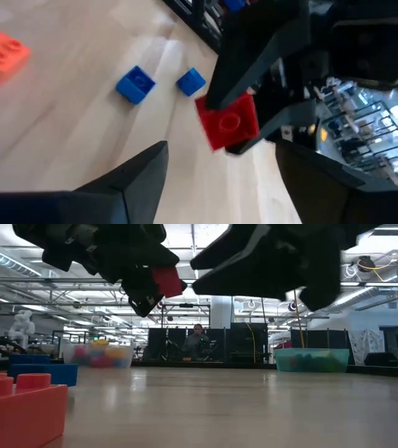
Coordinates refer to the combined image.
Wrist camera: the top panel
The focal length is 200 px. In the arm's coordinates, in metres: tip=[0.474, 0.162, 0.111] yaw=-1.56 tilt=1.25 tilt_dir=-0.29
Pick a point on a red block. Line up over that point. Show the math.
Red block: at (228, 121)
Where the gripper would land: (122, 205)
Offset right in the picture ≈ 0.004 m
Offset up in the picture ≈ 0.018 m
Picture right, in the arm's axes = (cos(yaw), sin(yaw)) = (cos(-1.56), sin(-1.56)) = (0.011, -1.000)
Picture up, in the arm's axes = (-sin(yaw), cos(yaw)) = (1.000, 0.011)
Move = offset right × picture right + offset up × picture up = 0.004 × (0.011, -1.000) + 0.018 × (1.000, 0.011) = (0.018, -0.004) m
Goal = tip + move = (0.474, 0.162) + (0.018, -0.004) = (0.492, 0.158) m
Distance to move = √(0.018² + (-0.004)²) = 0.018 m
Already lined up (within 0.02 m)? 0.018 < 0.02, so yes
